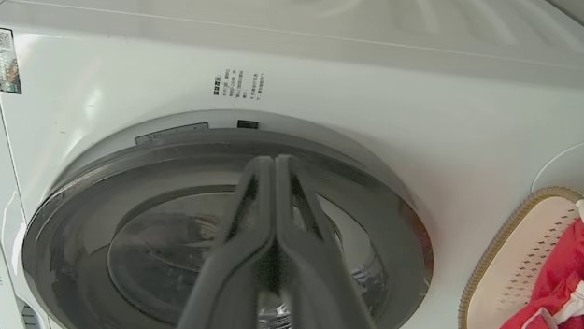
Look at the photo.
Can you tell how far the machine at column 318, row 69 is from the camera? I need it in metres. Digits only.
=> 0.441
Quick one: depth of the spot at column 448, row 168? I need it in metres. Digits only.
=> 0.512
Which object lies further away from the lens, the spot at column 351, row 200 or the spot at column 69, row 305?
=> spot at column 69, row 305
